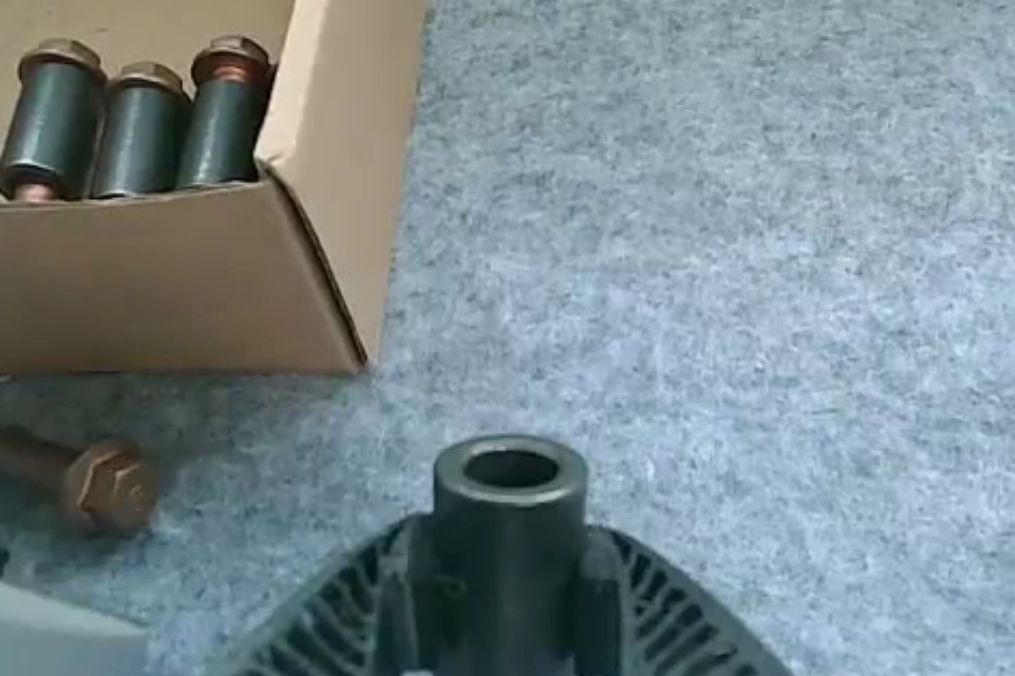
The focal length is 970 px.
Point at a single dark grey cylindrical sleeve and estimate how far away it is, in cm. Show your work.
Location: (507, 503)
Opposite edges: (431, 588), (577, 593)
Span in the image = sqrt((577 - 431)^2 + (593 - 588)^2) = 146 px
Real span: about 1.8 cm
Depth = focal length * real span / span in the image = 970 * 1.8 / 146 = 12.0 cm
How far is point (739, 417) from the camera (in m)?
0.201
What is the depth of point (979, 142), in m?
0.238
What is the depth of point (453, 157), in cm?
23.9
